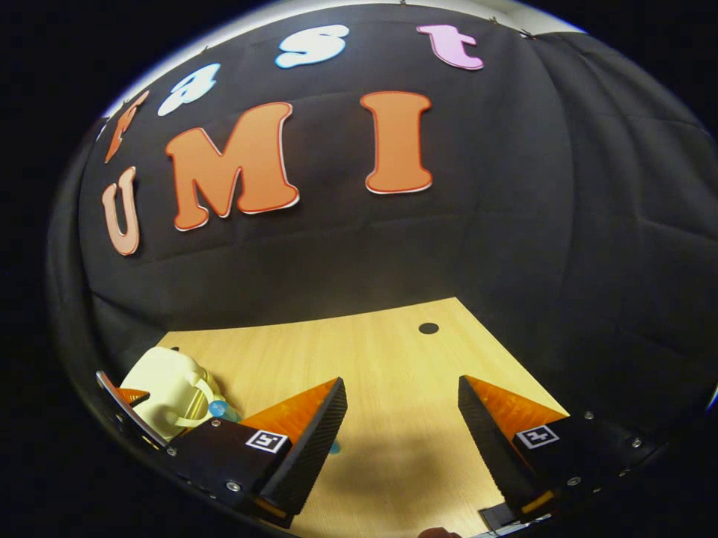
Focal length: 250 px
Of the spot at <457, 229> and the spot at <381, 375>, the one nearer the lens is the spot at <381, 375>.
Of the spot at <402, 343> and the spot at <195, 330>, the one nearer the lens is the spot at <402, 343>.
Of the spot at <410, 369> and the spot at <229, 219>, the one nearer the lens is the spot at <410, 369>.
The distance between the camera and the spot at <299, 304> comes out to 665 millimeters.
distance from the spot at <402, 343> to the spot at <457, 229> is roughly 359 millimeters
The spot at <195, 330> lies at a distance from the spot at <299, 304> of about 455 millimeters.
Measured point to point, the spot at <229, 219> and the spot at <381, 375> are 537 millimeters apart.
